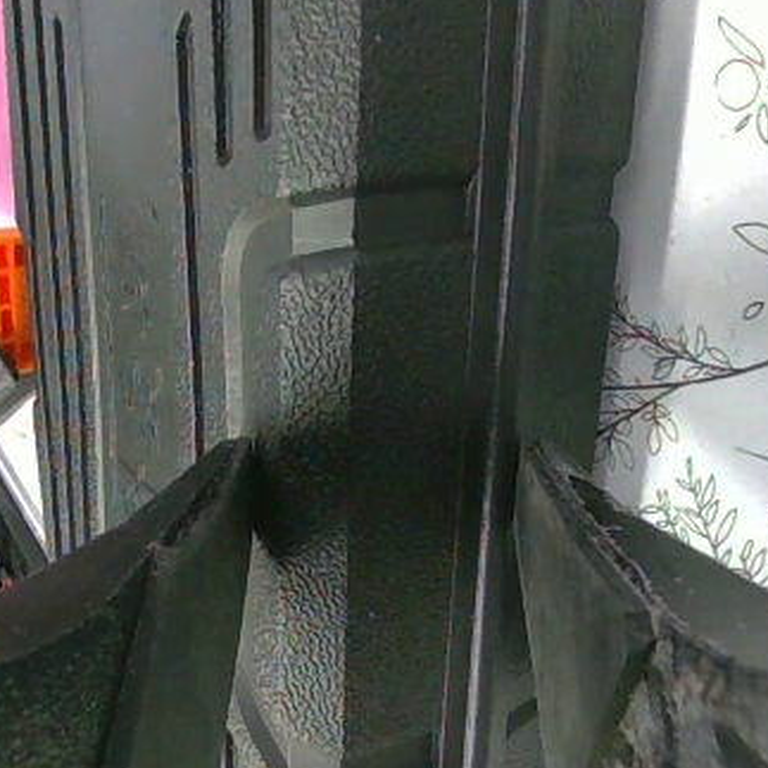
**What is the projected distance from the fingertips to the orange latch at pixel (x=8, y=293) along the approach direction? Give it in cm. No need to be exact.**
8 cm.

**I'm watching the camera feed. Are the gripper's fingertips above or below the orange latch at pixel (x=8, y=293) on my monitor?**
Below.

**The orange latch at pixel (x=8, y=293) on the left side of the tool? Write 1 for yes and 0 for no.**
1

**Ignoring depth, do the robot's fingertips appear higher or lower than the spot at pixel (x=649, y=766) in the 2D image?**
Higher.

